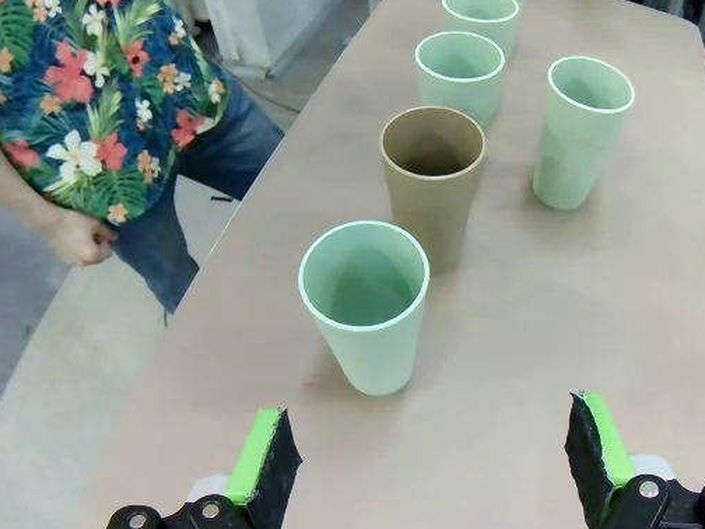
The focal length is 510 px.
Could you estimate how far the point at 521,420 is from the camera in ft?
1.408

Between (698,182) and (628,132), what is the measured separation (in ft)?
0.397

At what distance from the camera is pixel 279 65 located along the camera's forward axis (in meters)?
2.319

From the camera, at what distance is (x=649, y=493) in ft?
0.255

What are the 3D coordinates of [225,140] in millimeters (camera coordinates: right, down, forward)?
(-232, -224, 887)

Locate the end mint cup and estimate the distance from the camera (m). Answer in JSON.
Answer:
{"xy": [365, 308], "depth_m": 0.447}

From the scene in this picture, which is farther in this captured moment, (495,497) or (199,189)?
(199,189)

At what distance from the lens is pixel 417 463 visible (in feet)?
1.376

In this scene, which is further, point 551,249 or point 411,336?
point 551,249

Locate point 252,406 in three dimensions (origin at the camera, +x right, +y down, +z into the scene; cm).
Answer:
(-9.6, 13.5, 46.4)

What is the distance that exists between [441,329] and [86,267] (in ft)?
5.543

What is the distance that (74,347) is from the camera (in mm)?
1573

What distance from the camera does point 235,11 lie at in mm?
2067

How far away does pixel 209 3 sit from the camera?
207.1 centimetres

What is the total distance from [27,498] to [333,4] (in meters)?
2.734

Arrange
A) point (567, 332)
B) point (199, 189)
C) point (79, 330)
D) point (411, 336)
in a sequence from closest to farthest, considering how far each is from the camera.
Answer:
point (411, 336), point (567, 332), point (79, 330), point (199, 189)

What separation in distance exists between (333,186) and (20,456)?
1.521m

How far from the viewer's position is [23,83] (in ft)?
1.657
